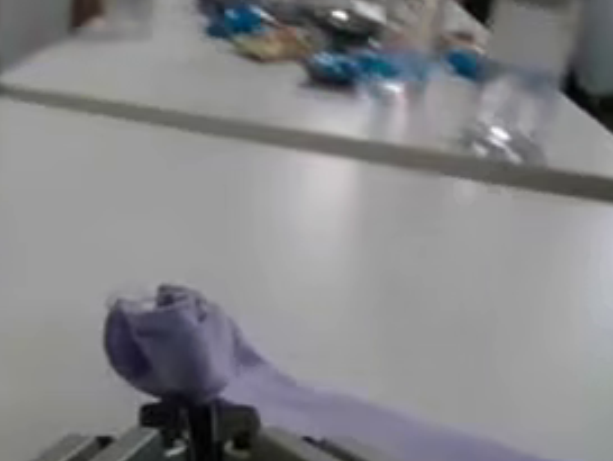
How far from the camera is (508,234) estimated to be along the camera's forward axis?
51.7 centimetres

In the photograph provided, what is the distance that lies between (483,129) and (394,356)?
0.386 metres

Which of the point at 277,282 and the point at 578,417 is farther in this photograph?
the point at 277,282

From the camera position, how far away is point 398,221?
50.6 centimetres

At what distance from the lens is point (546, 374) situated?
1.228 ft

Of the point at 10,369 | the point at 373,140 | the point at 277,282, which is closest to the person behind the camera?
the point at 10,369

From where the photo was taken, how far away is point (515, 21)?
66.4cm

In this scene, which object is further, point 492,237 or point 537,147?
point 537,147

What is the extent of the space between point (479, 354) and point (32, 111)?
1.304 feet

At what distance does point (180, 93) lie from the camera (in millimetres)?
700

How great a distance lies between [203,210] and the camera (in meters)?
0.471

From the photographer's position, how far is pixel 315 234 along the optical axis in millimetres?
466

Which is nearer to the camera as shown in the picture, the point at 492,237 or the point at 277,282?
the point at 277,282

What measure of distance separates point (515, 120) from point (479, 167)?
0.061 meters

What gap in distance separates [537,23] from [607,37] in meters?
1.675

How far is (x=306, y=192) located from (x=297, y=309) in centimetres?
15.7

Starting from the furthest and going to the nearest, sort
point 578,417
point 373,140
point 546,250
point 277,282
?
point 373,140
point 546,250
point 277,282
point 578,417

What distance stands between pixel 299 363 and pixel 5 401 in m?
0.132

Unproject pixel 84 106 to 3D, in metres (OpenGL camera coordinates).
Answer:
(-0.200, 0.111, -0.643)

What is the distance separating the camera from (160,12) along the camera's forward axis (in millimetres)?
1060

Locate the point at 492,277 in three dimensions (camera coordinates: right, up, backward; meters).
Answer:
(0.104, -0.027, -0.458)

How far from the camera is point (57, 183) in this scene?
46.6 cm

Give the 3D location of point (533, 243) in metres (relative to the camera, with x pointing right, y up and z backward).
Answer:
(0.141, -0.009, -0.512)
